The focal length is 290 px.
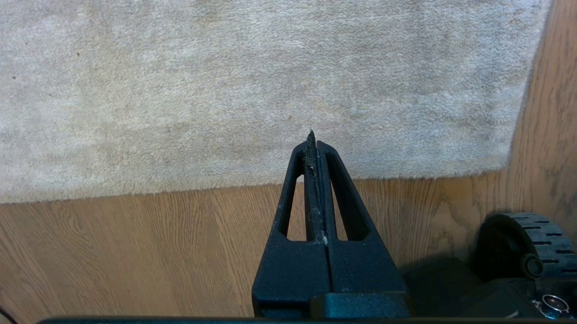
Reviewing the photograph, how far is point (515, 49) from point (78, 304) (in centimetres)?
93.3

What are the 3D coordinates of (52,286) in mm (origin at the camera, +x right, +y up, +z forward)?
(-509, -258, 631)

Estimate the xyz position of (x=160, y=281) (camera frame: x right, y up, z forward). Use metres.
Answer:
(-0.261, -0.232, 0.598)

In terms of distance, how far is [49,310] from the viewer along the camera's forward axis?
665 millimetres

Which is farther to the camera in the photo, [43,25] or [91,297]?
[91,297]

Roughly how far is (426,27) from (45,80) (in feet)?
1.820

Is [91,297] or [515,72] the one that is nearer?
[515,72]

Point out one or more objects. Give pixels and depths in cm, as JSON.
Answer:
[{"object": "ribbed wheel", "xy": [524, 243], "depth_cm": 40.8}]

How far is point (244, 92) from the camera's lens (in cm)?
42.8

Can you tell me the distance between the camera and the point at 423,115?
0.422 meters

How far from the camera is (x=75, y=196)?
524 mm

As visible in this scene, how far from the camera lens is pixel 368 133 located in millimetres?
441

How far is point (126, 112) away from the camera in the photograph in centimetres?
45.1

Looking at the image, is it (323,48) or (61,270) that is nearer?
(323,48)

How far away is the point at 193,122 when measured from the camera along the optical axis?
451 mm

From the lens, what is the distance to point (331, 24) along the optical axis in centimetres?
38.7

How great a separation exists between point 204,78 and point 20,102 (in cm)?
30.3

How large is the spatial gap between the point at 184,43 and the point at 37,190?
0.392m
